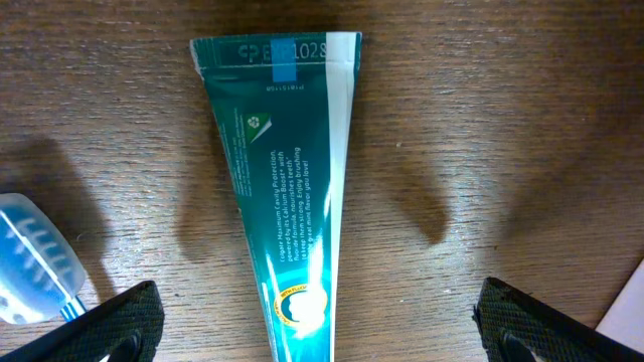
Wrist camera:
Prompt: Determine the displacement, expressed in the gripper frame, that brings the fingertips to the container at (628, 312). (in centimetres) Digits only. Use signs: + is right and down and forward.
Response: 11.1, 2.2, 1.4

Prompt: The gripper tips — how far from the tube at (287, 181)? (in centimetres) Digits only.
Response: 3.9

